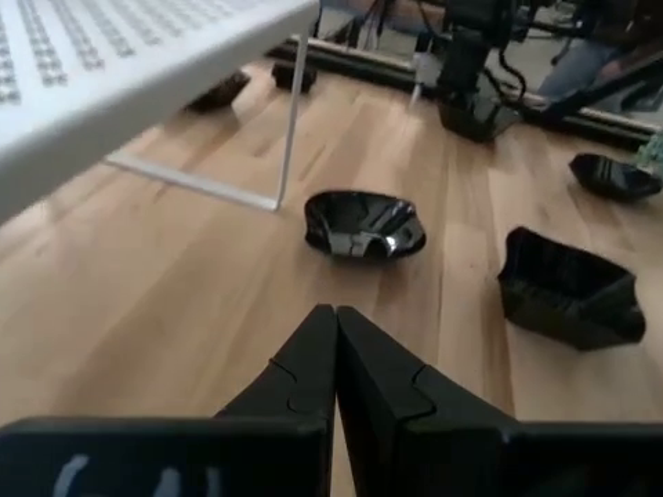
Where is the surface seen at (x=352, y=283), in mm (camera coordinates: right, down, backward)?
(14, 24, -301)

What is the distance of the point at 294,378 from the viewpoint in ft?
0.222

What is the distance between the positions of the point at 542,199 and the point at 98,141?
1.559 ft

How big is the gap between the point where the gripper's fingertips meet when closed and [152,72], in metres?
0.094

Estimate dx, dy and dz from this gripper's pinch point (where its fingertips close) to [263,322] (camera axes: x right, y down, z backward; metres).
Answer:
(-0.042, 0.023, -0.147)

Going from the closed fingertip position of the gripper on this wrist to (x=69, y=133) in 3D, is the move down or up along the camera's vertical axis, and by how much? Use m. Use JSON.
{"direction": "up", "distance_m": 0.047}

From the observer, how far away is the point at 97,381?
0.204 m

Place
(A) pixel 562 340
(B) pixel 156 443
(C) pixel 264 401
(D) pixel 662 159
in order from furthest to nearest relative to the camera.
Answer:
1. (D) pixel 662 159
2. (A) pixel 562 340
3. (C) pixel 264 401
4. (B) pixel 156 443

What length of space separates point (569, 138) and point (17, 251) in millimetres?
698

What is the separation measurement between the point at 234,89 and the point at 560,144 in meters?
0.450

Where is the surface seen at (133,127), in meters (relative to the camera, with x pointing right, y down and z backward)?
(-0.056, -0.034, -0.122)

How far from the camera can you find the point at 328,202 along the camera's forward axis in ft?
1.161

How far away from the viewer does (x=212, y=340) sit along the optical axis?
239mm

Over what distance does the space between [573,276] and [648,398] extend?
0.313ft

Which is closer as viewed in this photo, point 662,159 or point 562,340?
point 562,340

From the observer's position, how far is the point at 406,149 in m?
0.522

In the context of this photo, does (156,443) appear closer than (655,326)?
Yes

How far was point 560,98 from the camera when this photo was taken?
70.4cm

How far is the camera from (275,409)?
5.9cm

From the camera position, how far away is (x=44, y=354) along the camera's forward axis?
0.687 feet

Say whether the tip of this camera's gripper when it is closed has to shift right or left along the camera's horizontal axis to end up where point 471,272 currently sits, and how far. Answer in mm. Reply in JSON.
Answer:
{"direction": "right", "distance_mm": 102}

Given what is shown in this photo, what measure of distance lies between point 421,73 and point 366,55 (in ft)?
0.357

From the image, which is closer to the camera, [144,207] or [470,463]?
[470,463]

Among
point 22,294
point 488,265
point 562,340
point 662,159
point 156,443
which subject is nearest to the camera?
point 156,443

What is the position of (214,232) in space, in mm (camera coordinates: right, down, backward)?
(-83, -11, -313)

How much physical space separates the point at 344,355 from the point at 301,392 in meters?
0.024

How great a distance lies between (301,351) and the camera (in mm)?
78
